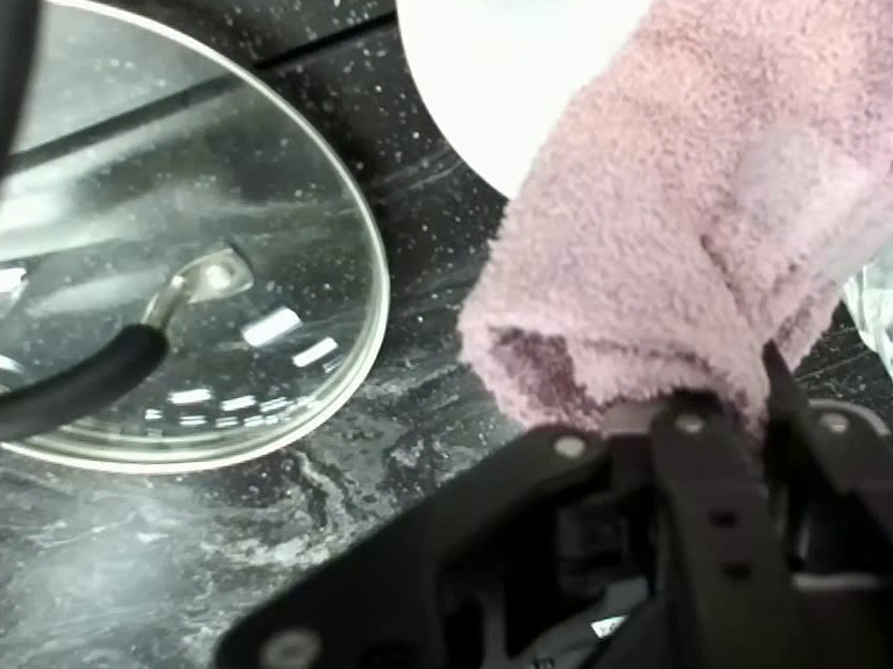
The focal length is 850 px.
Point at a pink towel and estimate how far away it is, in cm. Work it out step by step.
Pixel: (876, 22)
Edge pixels: (640, 24), (876, 247)
Apparent size = √((876 − 640)² + (247 − 24)²) = 325 px
Real size ≈ 6.2 cm
Distance from the camera = focal length × real size ÷ apparent size = 850 × 6.2 ÷ 325 = 16.2 cm
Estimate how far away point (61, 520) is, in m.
0.336
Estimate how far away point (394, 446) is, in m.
0.325
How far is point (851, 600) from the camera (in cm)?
9.4
